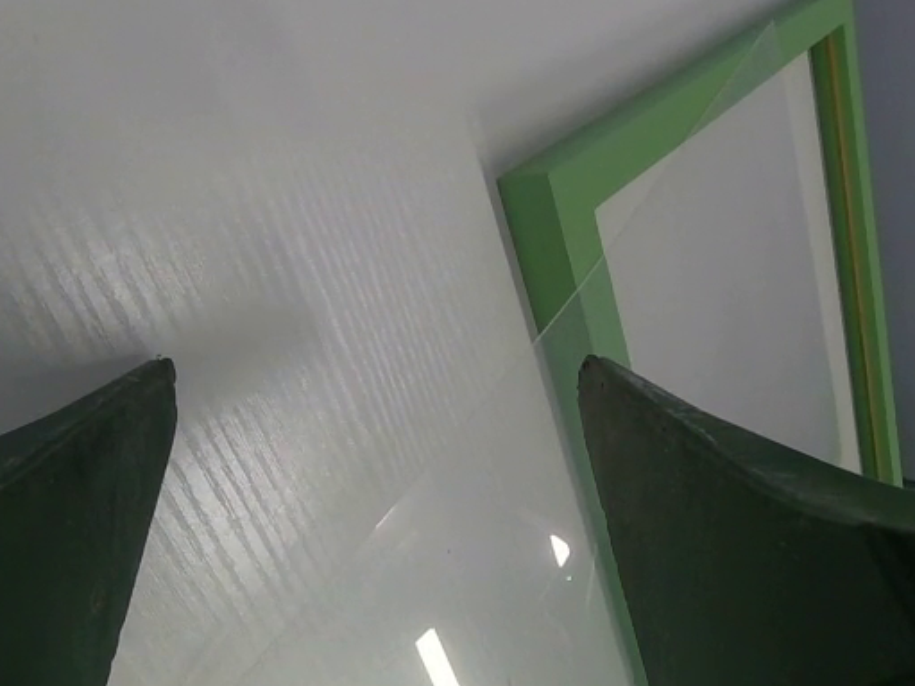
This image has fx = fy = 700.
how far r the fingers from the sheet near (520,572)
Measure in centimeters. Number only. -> 11.1
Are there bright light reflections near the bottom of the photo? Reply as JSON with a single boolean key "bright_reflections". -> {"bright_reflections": true}
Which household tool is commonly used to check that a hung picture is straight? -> A spirit level
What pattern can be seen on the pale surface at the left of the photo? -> It shows rows of fine, roughly parallel lines or ripples that catch the light.
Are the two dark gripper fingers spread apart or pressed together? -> Spread apart (open)
